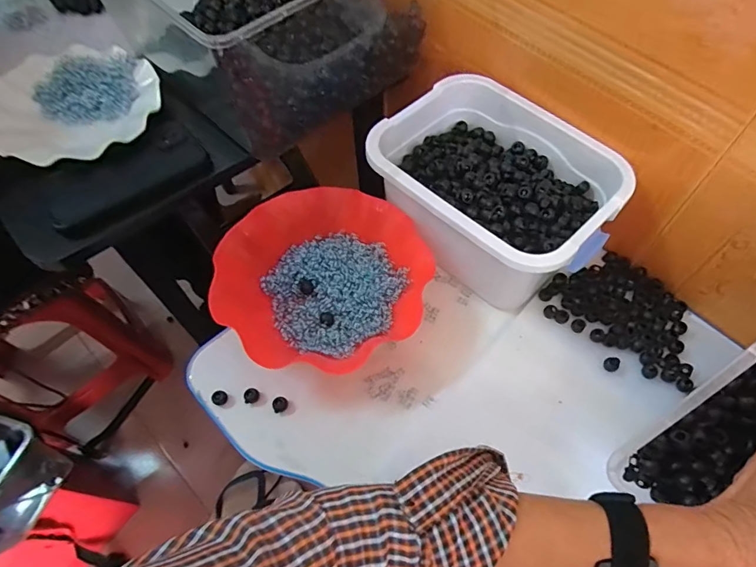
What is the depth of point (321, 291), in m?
0.46
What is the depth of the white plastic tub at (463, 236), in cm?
50.8
